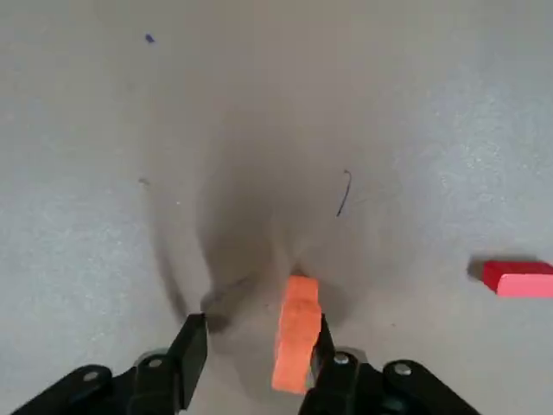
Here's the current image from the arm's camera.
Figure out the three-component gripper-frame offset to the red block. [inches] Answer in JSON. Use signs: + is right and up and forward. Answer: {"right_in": 4.7, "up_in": 0.9, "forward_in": -0.2}
